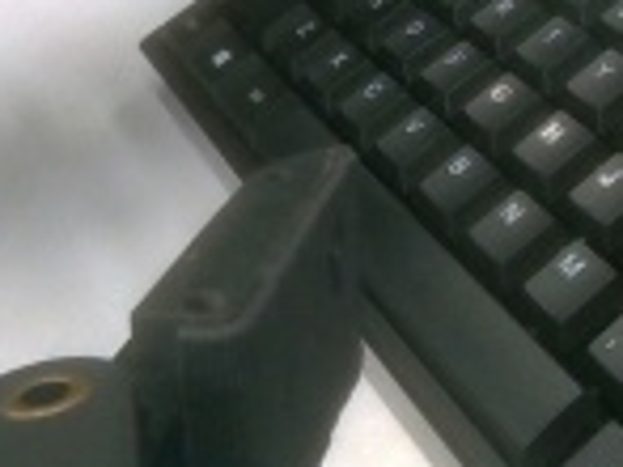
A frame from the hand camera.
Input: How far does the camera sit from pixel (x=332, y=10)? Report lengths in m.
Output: 0.251
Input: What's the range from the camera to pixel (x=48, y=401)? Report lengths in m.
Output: 0.073
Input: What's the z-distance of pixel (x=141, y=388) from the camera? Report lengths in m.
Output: 0.072
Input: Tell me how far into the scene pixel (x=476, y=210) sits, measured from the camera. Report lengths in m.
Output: 0.188
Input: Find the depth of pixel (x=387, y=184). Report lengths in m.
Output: 0.210
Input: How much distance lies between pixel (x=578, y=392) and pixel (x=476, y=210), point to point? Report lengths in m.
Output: 0.049
